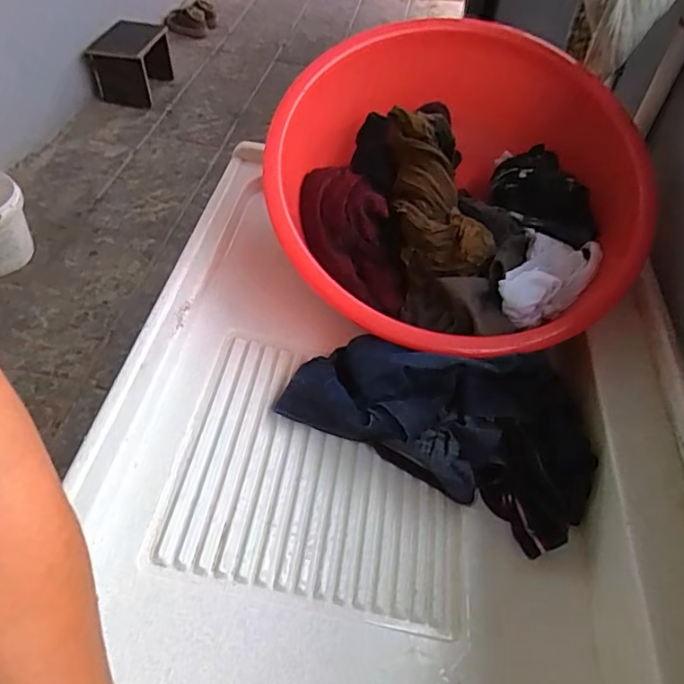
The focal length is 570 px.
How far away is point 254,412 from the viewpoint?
0.58m

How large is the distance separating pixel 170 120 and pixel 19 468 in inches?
96.62

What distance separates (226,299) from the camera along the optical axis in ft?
2.22

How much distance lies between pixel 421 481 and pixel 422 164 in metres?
0.35

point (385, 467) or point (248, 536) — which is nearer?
point (248, 536)

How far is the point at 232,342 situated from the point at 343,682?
1.148ft

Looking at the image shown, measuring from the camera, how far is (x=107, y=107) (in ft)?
7.94

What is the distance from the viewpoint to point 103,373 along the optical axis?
148.6 cm

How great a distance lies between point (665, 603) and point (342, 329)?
0.40 meters

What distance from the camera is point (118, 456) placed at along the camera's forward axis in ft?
1.67

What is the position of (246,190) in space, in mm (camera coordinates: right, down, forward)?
(-128, -203, 764)

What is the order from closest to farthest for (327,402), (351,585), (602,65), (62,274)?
(351,585)
(327,402)
(602,65)
(62,274)

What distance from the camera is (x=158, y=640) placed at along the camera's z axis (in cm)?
43.7

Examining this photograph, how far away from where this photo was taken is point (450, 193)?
64.5cm

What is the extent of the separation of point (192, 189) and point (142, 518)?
65.40 inches

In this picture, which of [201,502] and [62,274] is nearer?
[201,502]

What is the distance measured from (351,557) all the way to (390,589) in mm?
43

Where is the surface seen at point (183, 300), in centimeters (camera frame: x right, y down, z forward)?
(-17.3, -4.6, 62.0)

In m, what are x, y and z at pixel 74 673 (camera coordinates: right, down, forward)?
(-0.133, 0.165, 0.283)

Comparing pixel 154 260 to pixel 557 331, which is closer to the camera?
pixel 557 331

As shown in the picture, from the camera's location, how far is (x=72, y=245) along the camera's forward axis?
1.77 meters

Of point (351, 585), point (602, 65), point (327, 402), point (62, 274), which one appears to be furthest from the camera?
point (62, 274)

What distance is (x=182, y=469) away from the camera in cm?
53.2
